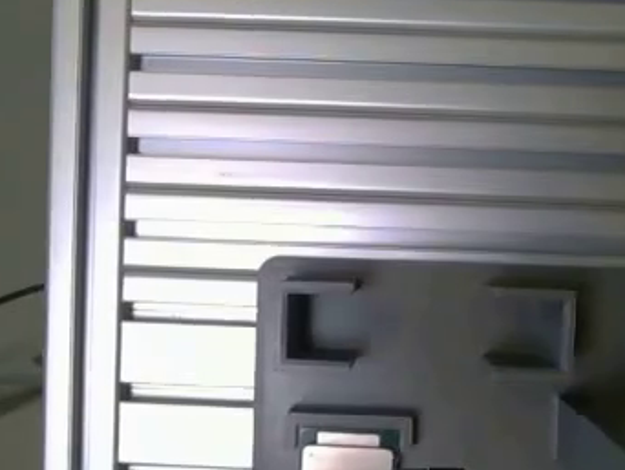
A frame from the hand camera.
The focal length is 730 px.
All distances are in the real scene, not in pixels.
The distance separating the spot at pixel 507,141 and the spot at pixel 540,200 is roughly 0.03 m.
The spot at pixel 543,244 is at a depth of 0.34 m.
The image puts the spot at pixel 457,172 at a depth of 0.34 m.
